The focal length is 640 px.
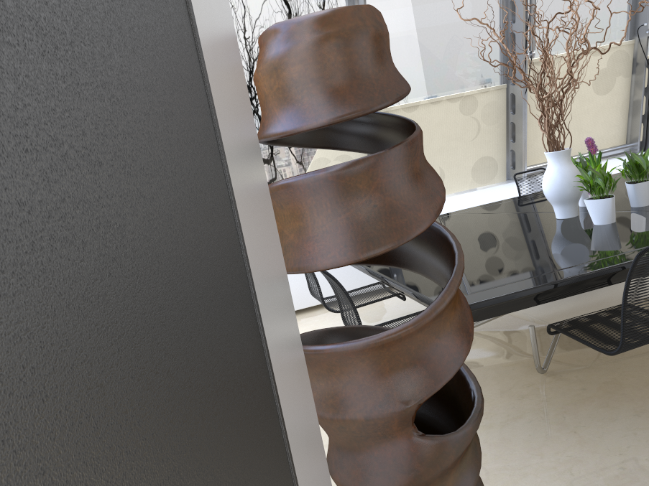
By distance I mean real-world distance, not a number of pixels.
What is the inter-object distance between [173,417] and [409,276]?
3.12 m

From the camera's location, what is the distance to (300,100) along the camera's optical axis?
1.41 metres

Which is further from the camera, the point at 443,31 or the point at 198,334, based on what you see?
the point at 443,31

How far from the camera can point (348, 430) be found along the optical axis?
1.51 metres

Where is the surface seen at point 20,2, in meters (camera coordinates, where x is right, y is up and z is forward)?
(-0.11, 0.09, 0.23)

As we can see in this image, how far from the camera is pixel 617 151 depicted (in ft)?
22.9

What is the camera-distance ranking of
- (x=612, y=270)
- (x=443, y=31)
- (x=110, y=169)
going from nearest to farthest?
(x=110, y=169) < (x=612, y=270) < (x=443, y=31)

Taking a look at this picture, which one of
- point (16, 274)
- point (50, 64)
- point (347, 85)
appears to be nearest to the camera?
point (16, 274)

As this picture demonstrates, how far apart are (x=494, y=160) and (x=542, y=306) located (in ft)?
12.4

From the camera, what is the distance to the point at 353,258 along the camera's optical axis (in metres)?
1.39

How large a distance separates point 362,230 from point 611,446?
2.04 m

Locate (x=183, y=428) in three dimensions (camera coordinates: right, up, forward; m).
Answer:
(-0.07, -0.09, 0.31)

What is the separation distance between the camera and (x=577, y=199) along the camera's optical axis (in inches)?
158

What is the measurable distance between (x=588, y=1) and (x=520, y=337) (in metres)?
2.13

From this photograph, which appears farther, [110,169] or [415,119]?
[415,119]

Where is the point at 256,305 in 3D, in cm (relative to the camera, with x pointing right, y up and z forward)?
(-6, -5, 56)

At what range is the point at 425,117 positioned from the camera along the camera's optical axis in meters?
6.30

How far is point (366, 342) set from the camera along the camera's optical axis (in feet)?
4.63

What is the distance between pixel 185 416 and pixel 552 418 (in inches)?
124

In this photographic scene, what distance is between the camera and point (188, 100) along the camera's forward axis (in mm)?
457

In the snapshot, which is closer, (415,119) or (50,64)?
(50,64)

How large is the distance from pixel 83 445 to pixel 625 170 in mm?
4300

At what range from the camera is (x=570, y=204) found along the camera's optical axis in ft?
13.2
